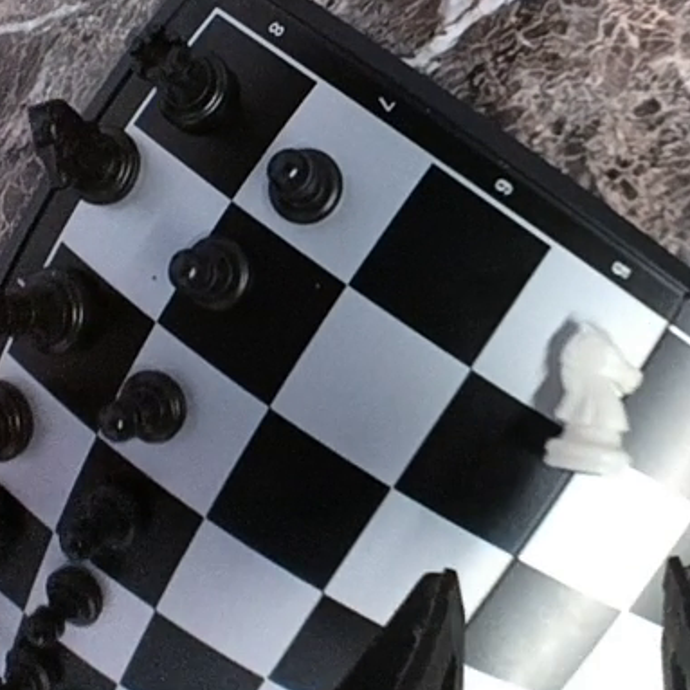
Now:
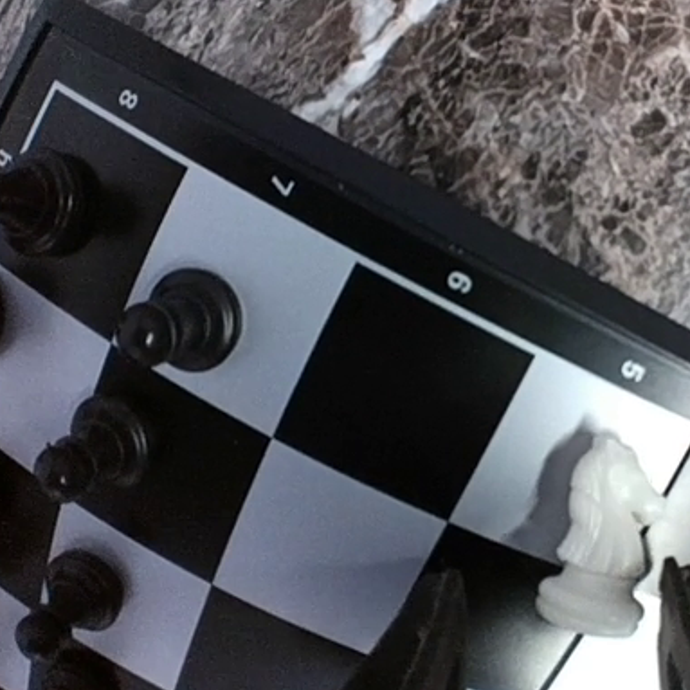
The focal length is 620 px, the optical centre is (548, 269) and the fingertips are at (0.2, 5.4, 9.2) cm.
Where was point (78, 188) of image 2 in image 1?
[227, 85]
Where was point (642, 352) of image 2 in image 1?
[629, 257]
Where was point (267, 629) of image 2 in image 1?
[310, 454]
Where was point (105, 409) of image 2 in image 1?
[222, 244]
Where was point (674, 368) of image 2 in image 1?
[652, 274]
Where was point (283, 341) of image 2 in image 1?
[370, 211]
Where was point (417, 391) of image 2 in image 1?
[462, 262]
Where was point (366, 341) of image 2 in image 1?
[431, 220]
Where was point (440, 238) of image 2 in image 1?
[493, 154]
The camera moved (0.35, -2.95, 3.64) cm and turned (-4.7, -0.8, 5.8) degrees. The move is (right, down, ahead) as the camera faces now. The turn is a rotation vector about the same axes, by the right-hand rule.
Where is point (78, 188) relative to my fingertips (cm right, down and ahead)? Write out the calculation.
Same point in image 1: (227, 85)
Lens distortion: too large to triangulate
Estimated depth ≈ 7.8 cm
Right of the camera ≈ -7.5 cm
Down from the camera ≈ -1.3 cm
From the fingertips = (right, down, depth) - fingertips = (-7.5, -1.3, 7.8) - (0.2, 5.4, 9.2) = (-7.7, -6.7, -1.4) cm
Would closing now pinch that exact spot? no
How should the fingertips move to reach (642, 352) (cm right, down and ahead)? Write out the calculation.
Same point in image 1: (629, 257)
Lens distortion: small
With the camera's turn undone = (629, 257) rotated by (4.7, 0.8, -5.8) degrees = (634, 197)
Disparity in y = 197 - 352 = -155 px
Pixels from centre = 197 - 269 = -72 px
Depth = (focal length × move down - pixels from centre × move ahead) / disparity = (620 × (-2.95) - (-72) × 3.64) / (-155) = (-1829 - (-262.08)) / (-155) = -1566.92 / (-155) = 10.1 cm
Right of the camera = (x - centre x) × depth / focal length = (642 - 548) × 10.1 / 620 = 1.5 cm
Down from the camera = (y - centre y) × depth / focal length = (352 - 269) × 10.1 / 620 = 1.4 cm
From the fingertips = (right, down, depth) - fingertips = (1.5, 1.4, 10.1) - (0.2, 5.4, 9.2) = (1.3, -4.0, 0.9) cm
Would closing now pinch that exact spot? no
